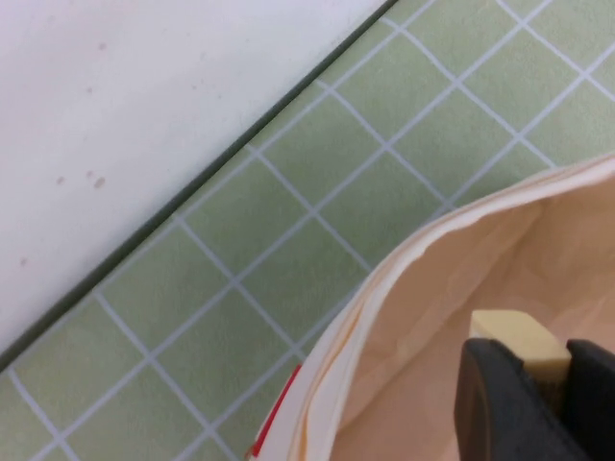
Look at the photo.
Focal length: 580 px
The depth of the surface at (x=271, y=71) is 10.3 in.
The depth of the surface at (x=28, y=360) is 9.7 in.
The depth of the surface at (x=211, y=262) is 10.1 in.
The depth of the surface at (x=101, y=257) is 10.1 in.
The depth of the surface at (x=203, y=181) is 10.6 in.
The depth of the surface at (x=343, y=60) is 11.3 in.
